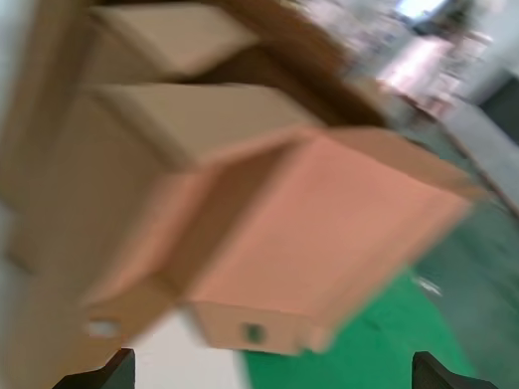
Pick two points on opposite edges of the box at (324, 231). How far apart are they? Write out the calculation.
Real span: about 29.1 cm
Endpoints: (208, 343), (415, 145)
Span in pixels = sqrt((415 - 208)^2 + (343 - 145)^2) = 286 px
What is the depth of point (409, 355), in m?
0.644
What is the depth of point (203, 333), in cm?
40.7
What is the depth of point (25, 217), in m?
0.293
